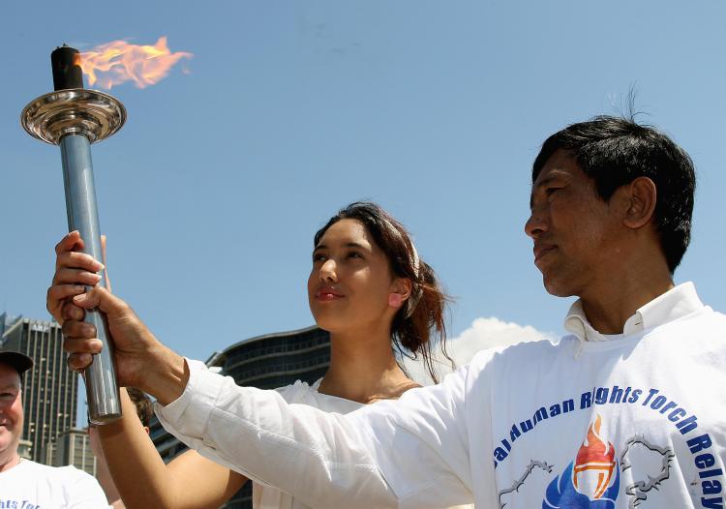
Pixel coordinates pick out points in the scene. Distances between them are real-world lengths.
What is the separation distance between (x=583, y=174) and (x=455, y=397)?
3.41 feet

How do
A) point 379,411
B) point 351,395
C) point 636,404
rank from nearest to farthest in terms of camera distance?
point 636,404 → point 379,411 → point 351,395

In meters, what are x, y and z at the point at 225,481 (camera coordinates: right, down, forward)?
(-0.68, 1.12, 4.32)

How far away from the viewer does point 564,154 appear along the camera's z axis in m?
3.65

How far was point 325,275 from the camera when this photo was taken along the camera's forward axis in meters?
5.02

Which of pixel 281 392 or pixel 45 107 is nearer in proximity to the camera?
pixel 45 107

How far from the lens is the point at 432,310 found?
568cm

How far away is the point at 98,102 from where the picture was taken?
119 inches

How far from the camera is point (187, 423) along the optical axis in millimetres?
2979

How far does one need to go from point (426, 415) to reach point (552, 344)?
1.86ft

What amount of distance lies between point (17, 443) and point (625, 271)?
482 cm

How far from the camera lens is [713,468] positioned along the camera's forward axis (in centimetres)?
260

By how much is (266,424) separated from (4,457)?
3967 mm

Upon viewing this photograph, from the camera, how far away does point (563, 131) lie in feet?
12.2

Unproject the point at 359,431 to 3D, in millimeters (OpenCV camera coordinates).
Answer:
(-13, 688, 3404)

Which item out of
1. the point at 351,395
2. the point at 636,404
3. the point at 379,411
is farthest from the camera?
the point at 351,395

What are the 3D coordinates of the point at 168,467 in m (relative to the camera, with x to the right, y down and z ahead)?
(-0.87, 0.96, 3.93)

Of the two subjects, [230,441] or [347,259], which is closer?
[230,441]

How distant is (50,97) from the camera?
298 cm

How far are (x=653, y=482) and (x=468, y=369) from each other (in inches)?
39.7

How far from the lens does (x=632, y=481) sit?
2.69 meters

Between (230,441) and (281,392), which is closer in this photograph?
(230,441)

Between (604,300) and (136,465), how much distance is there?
1.95m
